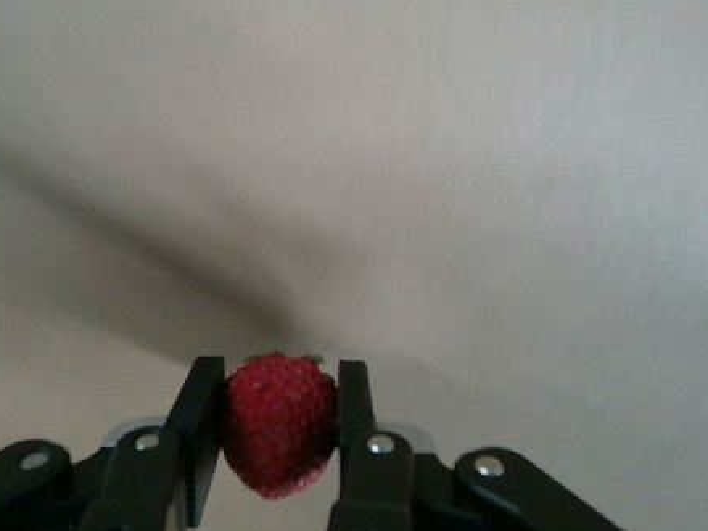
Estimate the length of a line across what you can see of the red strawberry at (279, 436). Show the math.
Actual span ≈ 3.2 cm
Edge pixels: (279, 353), (279, 498)
Apparent span = 498 - 353 = 145 px
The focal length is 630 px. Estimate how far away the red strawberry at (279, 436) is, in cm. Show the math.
Distance = focal length * actual span / apparent span = 630 * 3.2 / 145 = 13.9 cm
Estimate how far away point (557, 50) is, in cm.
16.2
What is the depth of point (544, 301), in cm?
17.9
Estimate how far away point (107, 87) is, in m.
0.163
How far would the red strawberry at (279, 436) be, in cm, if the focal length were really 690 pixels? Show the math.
Distance = focal length * actual span / apparent span = 690 * 3.2 / 145 = 15.2 cm
